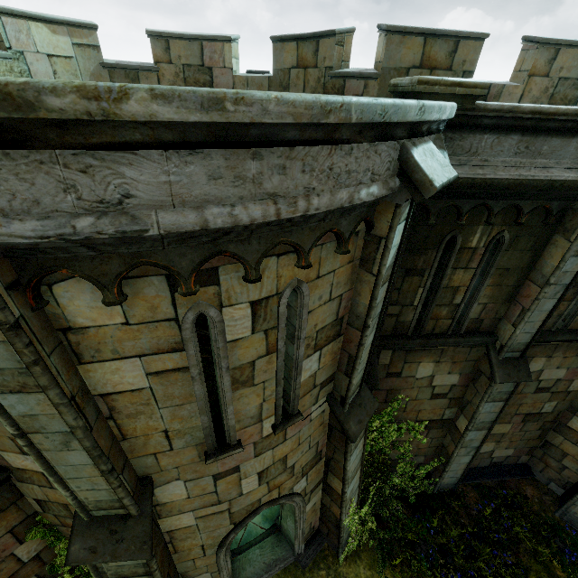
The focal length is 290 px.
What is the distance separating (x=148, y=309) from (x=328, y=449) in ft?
17.3

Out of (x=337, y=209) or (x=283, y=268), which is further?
(x=283, y=268)

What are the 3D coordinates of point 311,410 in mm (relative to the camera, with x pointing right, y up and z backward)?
(383, -2105, -5008)

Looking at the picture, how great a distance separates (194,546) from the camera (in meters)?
5.29

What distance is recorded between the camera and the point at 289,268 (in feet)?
9.69

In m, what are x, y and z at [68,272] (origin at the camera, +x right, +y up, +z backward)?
(-1.60, 0.12, -2.09)

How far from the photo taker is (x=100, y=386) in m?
2.91

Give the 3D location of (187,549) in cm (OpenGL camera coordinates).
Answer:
(-186, -476, -528)

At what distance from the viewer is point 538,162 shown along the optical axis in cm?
455

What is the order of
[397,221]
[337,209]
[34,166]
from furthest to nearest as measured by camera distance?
1. [397,221]
2. [337,209]
3. [34,166]

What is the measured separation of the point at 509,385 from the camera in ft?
22.8

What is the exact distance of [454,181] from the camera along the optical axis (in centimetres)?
440

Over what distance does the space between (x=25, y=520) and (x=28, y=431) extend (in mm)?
3483

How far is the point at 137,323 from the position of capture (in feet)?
8.54

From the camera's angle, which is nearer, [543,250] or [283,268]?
[283,268]

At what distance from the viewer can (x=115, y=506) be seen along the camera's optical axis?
12.1 ft

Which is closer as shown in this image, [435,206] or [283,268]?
[283,268]

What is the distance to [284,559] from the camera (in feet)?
25.0

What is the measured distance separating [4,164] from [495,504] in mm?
13247

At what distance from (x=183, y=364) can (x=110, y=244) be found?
4.80 ft

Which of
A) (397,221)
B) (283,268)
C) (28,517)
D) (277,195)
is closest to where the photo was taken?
(277,195)

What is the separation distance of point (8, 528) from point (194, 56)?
1148 centimetres

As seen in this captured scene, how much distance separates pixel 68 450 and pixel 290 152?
3.54 meters
